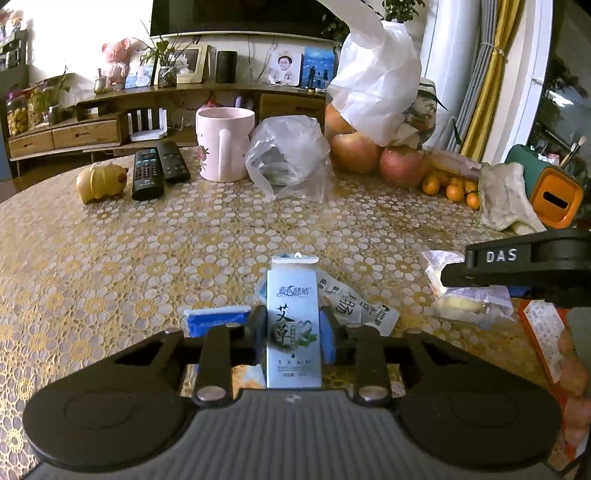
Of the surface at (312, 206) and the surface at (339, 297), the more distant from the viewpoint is the surface at (312, 206).
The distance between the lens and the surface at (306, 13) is 118.3 cm.
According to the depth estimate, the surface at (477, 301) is 17.2 cm from the camera.
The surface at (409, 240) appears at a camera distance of 31.7 cm.
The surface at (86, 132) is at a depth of 123.0 cm.
